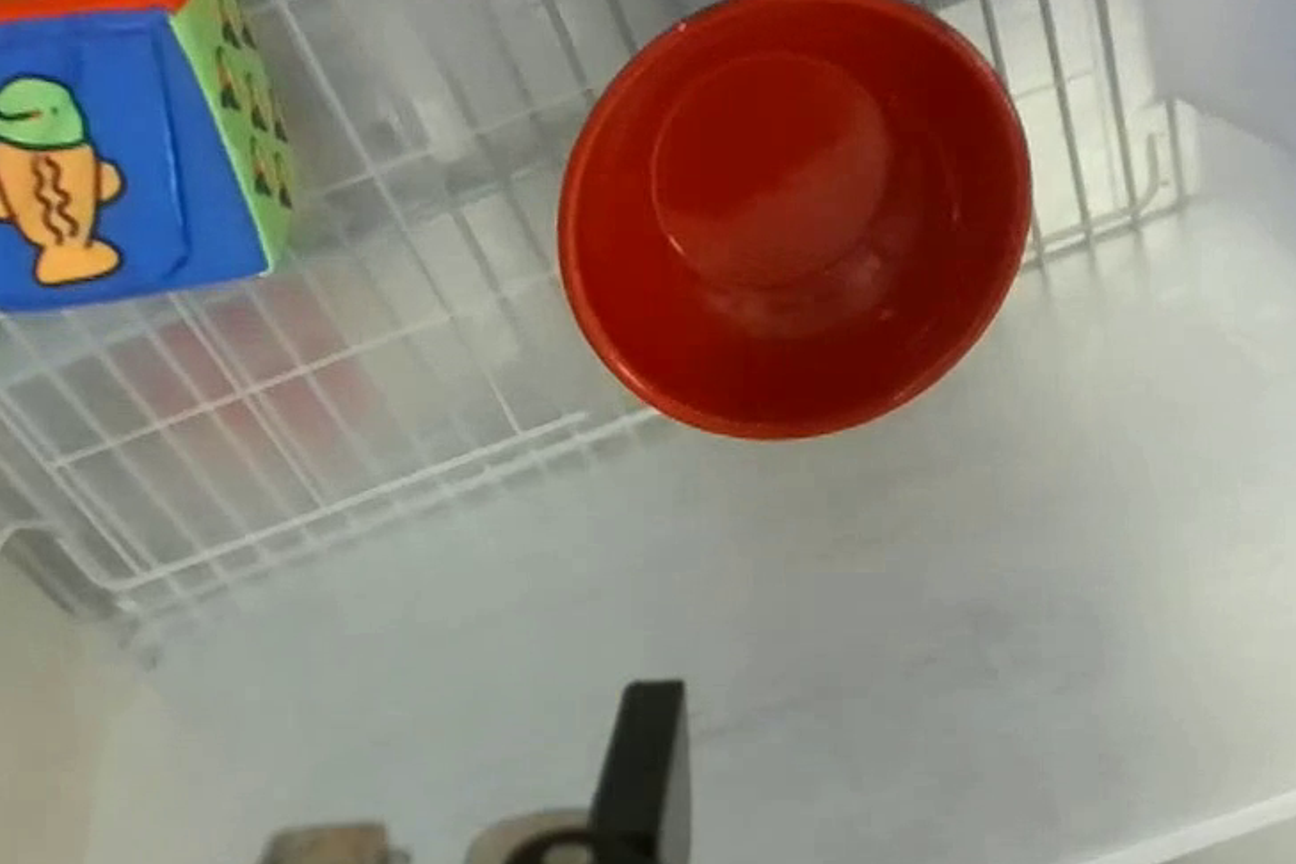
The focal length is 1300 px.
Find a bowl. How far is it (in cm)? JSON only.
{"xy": [795, 212], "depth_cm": 47.2}
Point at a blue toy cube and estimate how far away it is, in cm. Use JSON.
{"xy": [57, 162], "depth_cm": 34.3}
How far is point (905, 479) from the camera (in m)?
0.476
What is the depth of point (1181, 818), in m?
0.365
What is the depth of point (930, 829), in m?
0.384
